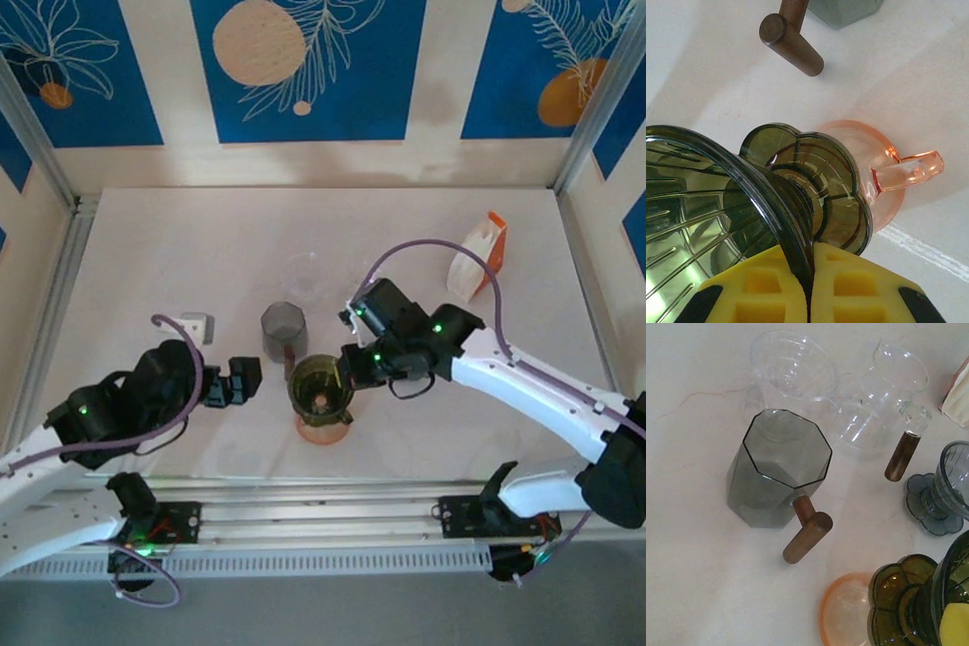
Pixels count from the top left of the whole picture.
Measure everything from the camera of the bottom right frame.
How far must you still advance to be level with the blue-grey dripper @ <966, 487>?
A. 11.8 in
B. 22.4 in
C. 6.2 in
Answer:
A.
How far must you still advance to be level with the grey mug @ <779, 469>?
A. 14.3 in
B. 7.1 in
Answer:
B.
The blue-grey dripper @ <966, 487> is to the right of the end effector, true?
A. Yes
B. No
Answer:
A.
